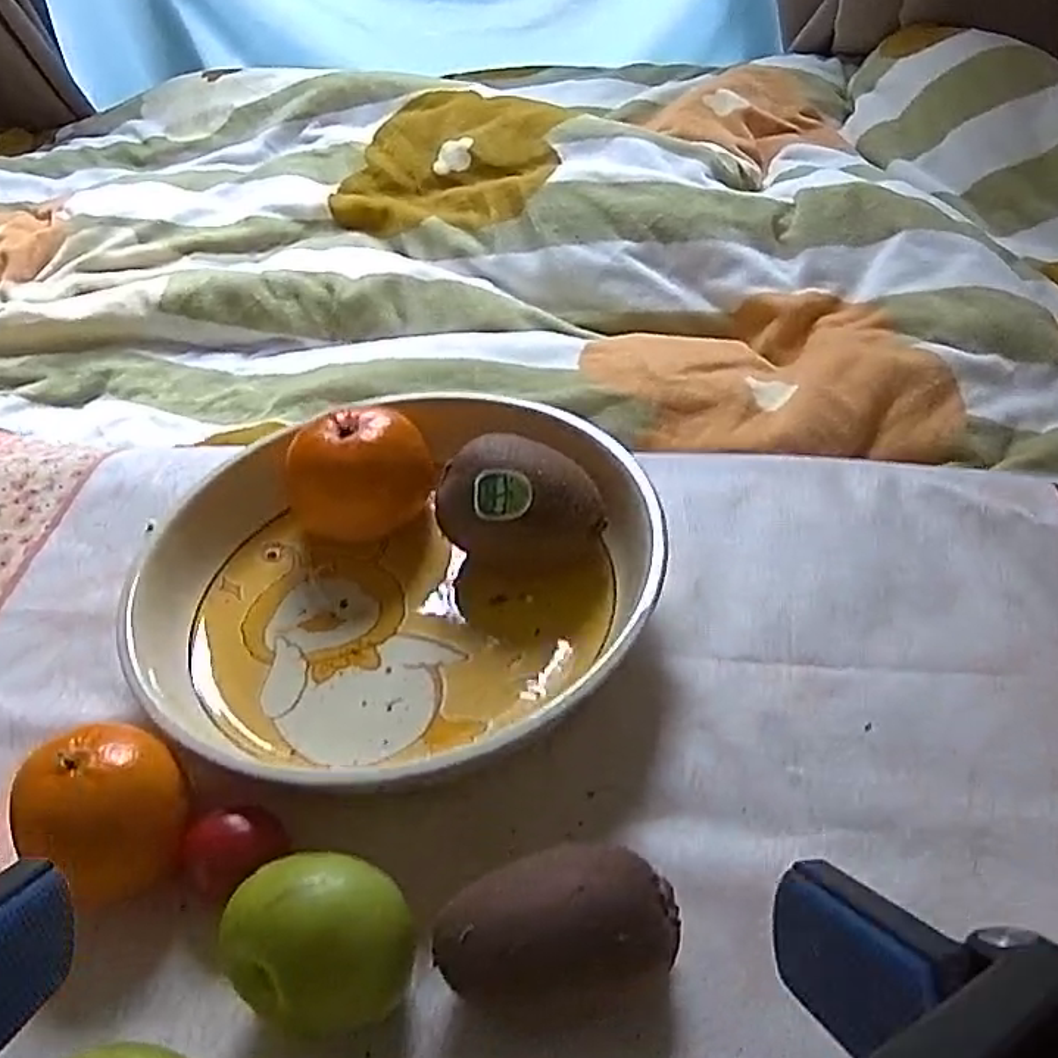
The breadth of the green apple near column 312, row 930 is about 5.3 cm.
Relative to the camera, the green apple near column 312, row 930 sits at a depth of 27.5 cm.
